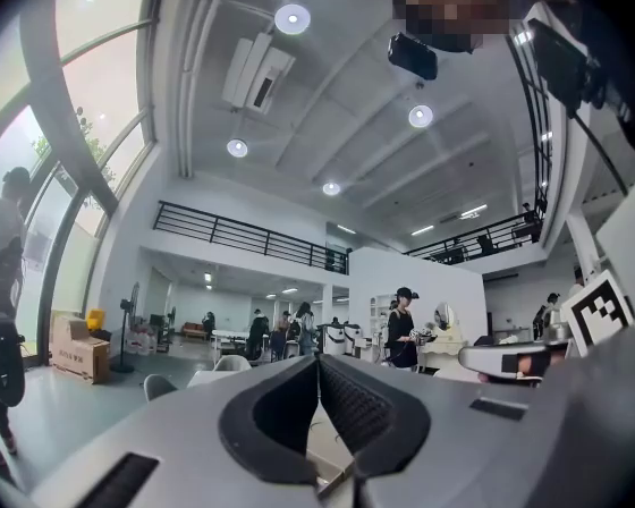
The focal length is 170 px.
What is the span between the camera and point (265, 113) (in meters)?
3.097

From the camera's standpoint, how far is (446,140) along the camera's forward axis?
3.887m

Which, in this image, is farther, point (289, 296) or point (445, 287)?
point (289, 296)

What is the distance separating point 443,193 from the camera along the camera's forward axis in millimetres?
5663

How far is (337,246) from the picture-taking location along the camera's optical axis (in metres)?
7.093

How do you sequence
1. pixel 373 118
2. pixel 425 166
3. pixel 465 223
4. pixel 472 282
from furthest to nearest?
pixel 465 223 > pixel 425 166 > pixel 373 118 > pixel 472 282

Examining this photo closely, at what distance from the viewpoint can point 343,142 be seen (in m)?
4.502

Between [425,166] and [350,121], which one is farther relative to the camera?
[425,166]

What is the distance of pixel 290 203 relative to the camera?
555.8 centimetres

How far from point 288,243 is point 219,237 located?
1.935 m

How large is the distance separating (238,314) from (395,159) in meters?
8.359

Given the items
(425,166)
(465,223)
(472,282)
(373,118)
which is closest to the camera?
(472,282)

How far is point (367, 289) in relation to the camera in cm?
486.4

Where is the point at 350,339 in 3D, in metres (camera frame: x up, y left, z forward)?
(-2.309, -0.919, 4.247)

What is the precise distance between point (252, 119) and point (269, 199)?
7.675 ft

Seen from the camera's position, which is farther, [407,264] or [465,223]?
[465,223]

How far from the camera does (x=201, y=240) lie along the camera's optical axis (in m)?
3.633

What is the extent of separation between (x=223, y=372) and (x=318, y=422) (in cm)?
85.0

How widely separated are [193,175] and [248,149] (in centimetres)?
182.2

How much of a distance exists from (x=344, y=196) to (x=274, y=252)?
11.950 ft

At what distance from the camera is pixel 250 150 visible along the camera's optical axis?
4.676 meters

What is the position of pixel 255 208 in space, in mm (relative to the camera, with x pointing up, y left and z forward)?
(1379, 1816, 4831)

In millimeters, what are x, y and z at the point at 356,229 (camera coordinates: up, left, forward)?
(981, -1556, 6723)
